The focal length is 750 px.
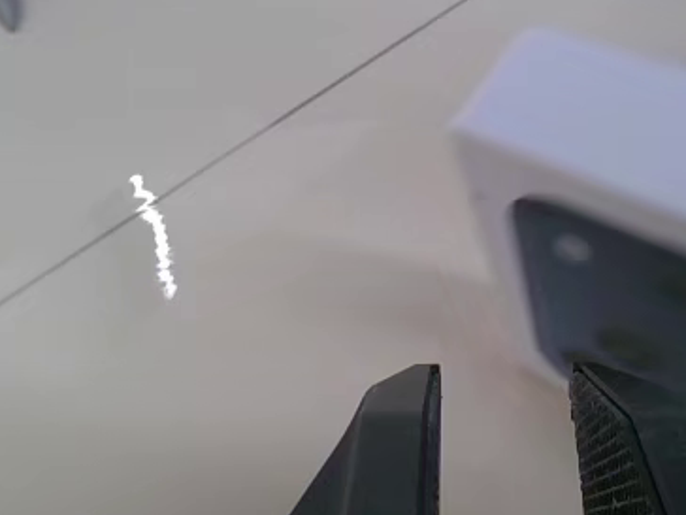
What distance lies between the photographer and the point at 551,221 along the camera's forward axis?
136 mm

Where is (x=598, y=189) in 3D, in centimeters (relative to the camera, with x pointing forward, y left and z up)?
(12.0, -4.2, 1.1)

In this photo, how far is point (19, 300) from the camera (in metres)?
0.25

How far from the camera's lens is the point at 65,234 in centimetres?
27.5

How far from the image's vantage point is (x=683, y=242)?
0.11 metres

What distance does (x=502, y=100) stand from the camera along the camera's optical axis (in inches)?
5.38

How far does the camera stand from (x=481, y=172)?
0.465 feet

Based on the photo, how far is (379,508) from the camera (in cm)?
6.5

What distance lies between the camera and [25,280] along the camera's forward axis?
0.850 feet

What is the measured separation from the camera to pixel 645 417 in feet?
0.24
